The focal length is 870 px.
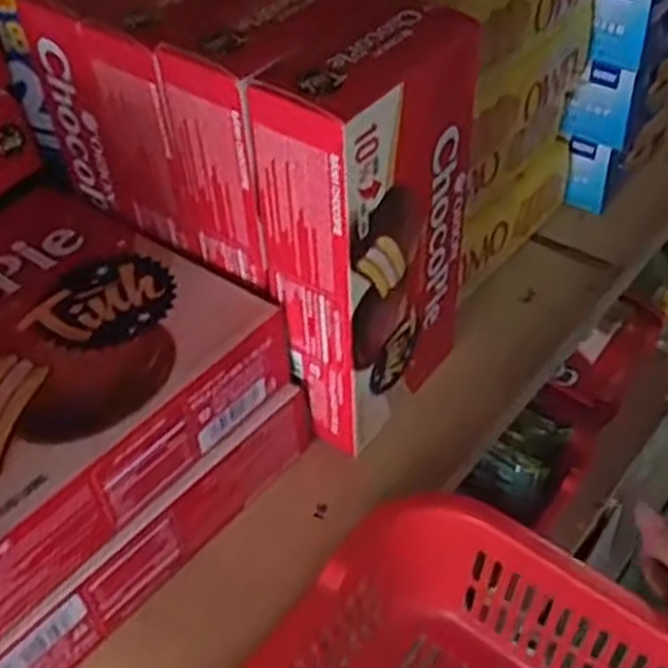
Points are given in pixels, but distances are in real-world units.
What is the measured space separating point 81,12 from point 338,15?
0.14 m

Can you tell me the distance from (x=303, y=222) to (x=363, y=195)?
0.115 feet

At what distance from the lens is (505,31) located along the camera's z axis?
0.49 meters

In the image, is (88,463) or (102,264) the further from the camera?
(102,264)

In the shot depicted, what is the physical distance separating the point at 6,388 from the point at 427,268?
0.24 metres

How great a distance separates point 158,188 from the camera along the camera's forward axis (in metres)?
0.50

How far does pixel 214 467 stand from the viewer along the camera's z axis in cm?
48.8

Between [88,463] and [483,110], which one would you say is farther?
[483,110]

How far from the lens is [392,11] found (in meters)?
0.43

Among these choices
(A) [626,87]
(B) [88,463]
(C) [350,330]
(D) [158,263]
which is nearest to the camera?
(B) [88,463]

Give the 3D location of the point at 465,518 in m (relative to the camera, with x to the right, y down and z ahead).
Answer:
(0.074, 0.103, 0.490)

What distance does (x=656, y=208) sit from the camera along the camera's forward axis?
0.84 meters

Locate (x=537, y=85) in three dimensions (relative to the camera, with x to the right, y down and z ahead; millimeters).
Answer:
(134, -163, 569)

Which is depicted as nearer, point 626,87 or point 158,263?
point 158,263

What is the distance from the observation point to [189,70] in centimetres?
42.2

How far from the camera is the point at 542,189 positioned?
68.1 cm

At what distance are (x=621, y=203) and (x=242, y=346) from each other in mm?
510

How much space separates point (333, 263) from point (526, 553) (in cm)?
19.3

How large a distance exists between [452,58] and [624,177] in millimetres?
315

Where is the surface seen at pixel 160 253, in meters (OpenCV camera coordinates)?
(-0.103, -0.048, 0.522)

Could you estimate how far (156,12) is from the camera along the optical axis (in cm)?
44.9

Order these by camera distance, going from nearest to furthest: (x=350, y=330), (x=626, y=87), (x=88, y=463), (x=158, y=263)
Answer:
(x=88, y=463), (x=350, y=330), (x=158, y=263), (x=626, y=87)

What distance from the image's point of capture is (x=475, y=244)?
0.62 meters
